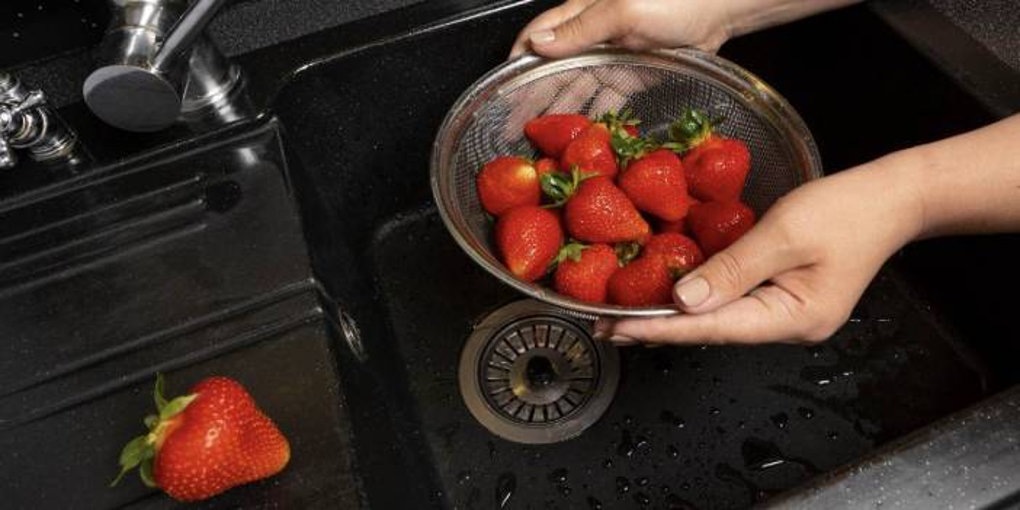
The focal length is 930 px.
the metal colander located at (600, 95) z-depth ... 612 mm
the drain strainer breadth ... 104 mm
depth to the drain strainer ... 615 mm
the metal colander located at (600, 95) width (real) ... 231 mm
